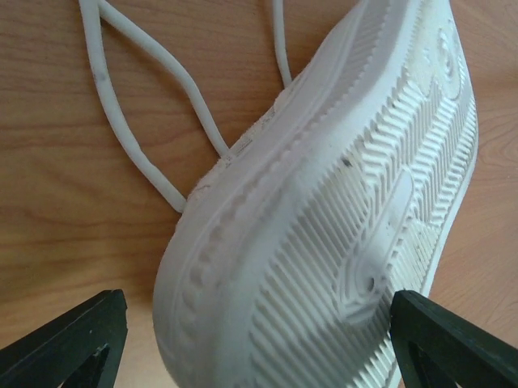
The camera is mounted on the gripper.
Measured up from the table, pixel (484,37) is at 0.0 inches.
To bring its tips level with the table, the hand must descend 1.8 inches.
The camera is 4.7 inches above the table.
